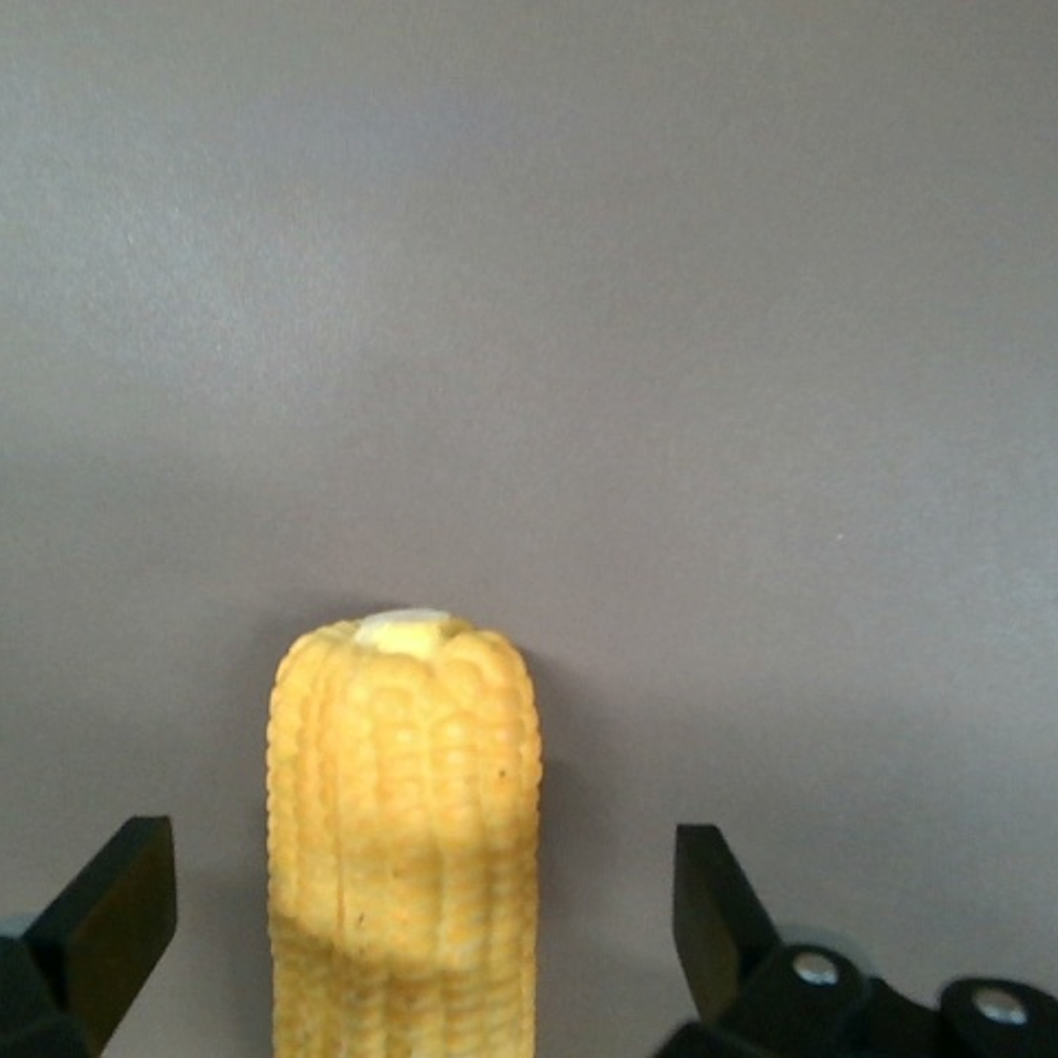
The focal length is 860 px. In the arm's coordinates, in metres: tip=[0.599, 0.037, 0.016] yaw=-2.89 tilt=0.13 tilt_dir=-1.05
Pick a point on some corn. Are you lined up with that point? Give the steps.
Corn: pixel (402, 726)
Spot straight below the gripper: (432, 842)
Error right in the picture ≈ -0.003 m
Error up in the picture ≈ 0.027 m
Picture right, in the arm's axes = (cos(yaw), sin(yaw)) = (cos(-2.89), sin(-2.89)) = (-0.969, -0.249)
Picture up, in the arm's axes = (-sin(yaw), cos(yaw)) = (0.249, -0.969)
Move = error right · picture right + error up · picture up = -0.003 · (-0.969, -0.249) + 0.027 · (0.249, -0.969) = (0.010, -0.025) m
Target = tip + move = (0.599, 0.037) + (0.010, -0.025) = (0.609, 0.012) m
Distance to move = √(0.010² + (-0.025)²) = 0.027 m
Lined up (within 0.02 m)? 0.027 ≥ 0.02, so no
